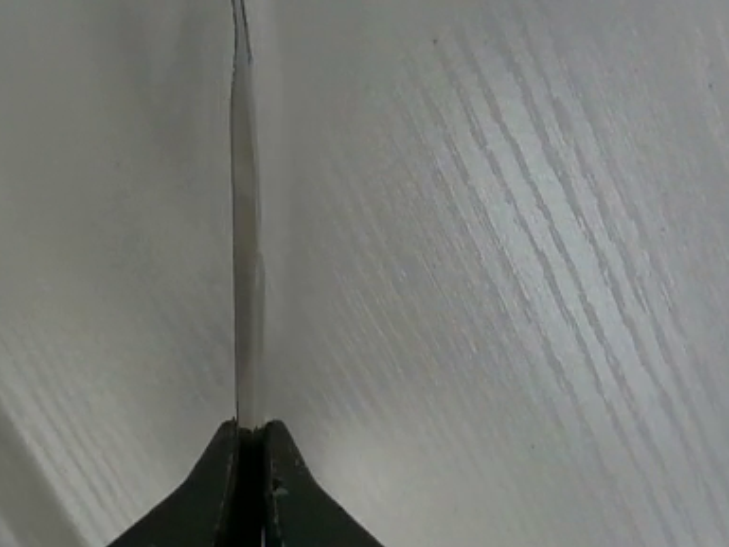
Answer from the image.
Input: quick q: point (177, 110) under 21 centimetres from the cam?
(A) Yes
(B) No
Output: A
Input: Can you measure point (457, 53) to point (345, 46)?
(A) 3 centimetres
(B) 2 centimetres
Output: B
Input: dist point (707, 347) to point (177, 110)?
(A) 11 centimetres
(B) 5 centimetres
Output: A
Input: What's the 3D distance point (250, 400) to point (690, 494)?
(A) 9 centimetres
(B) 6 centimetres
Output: A
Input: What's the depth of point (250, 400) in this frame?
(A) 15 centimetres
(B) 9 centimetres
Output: A
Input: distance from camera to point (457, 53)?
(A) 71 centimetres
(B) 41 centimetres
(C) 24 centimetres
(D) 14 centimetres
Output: D
